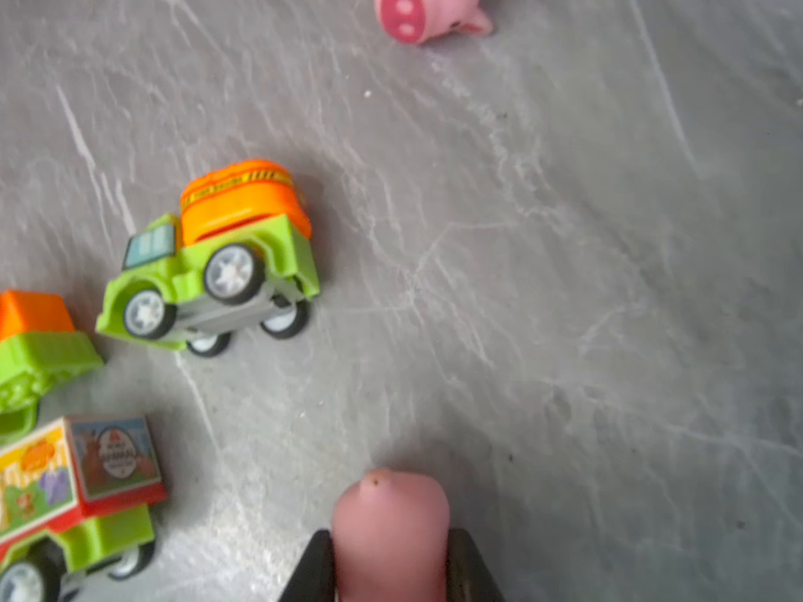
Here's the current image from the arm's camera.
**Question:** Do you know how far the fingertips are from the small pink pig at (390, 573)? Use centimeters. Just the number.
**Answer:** 1.1

